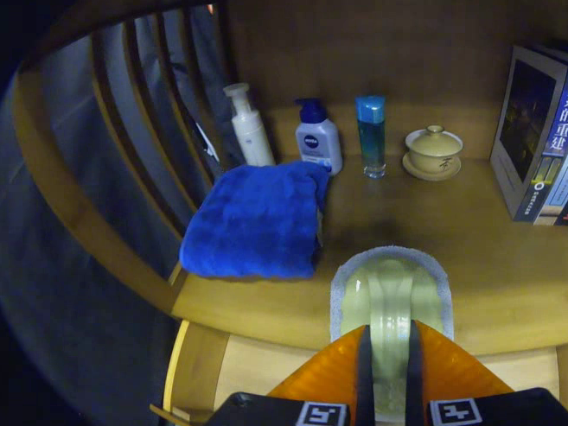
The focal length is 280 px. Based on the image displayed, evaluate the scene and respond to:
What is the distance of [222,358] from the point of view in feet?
1.219

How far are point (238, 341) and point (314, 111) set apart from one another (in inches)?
15.50

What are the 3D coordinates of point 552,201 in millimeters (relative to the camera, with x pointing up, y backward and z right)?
(18, -222, 310)

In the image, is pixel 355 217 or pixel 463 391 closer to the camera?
pixel 463 391

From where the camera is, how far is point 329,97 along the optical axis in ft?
1.319

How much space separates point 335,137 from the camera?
0.387 meters

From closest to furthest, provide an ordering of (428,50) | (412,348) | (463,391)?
1. (463,391)
2. (412,348)
3. (428,50)

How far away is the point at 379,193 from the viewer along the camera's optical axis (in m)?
0.381

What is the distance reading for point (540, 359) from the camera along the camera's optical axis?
209mm

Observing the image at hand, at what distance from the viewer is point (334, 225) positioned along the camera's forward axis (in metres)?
0.360

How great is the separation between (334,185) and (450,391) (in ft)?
1.242

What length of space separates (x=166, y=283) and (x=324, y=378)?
290 mm

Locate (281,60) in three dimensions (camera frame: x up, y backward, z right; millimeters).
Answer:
(262, -379, -27)

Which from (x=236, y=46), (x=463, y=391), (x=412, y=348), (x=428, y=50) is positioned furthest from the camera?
(x=236, y=46)

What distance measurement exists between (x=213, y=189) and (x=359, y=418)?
1.169 ft

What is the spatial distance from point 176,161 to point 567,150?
451 mm

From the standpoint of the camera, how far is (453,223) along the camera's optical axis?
304 millimetres

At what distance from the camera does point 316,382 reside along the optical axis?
86 millimetres

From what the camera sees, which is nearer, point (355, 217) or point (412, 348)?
point (412, 348)

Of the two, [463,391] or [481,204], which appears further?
[481,204]

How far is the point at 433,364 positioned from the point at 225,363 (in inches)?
14.76

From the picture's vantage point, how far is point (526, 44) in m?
0.211

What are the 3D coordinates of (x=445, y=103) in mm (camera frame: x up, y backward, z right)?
(193, -339, 223)
